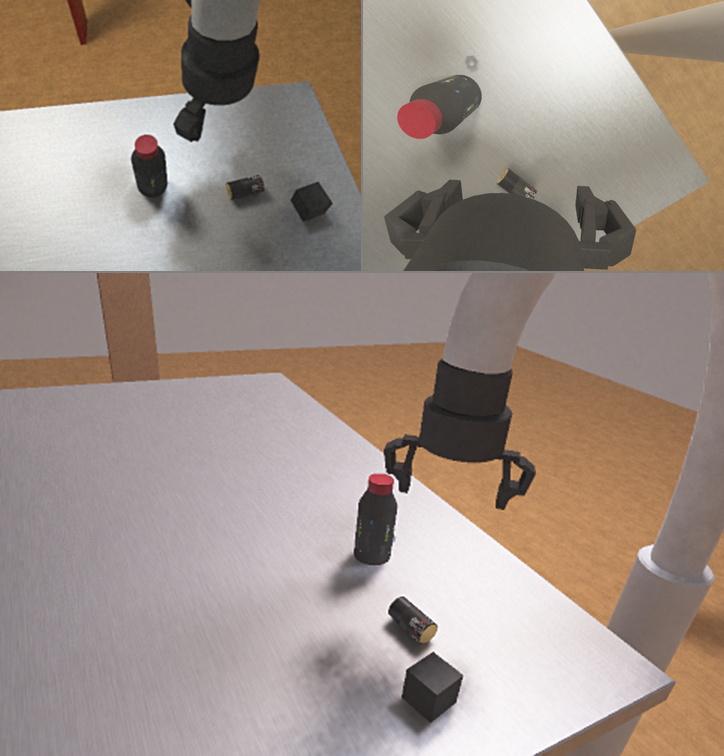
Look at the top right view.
Operator: How far is the bottle in front of your fingers, counting only the gripper's forward direction?
[A] 2 cm
[B] 3 cm
Robot: B
Operator: How far must I translate sideways so my jaws align with the nut?
[A] 7 cm to the left
[B] 7 cm to the right
Robot: A
Operator: Looking at this frame, should the TCP go left to align with the battery?
[A] No
[B] Yes
Robot: B
